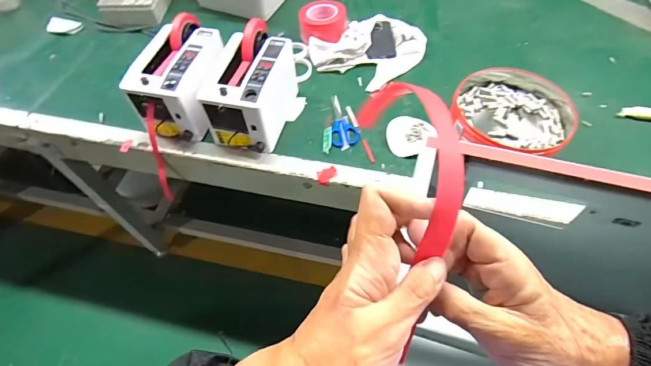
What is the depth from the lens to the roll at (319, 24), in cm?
97.4
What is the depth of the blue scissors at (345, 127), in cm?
84.3
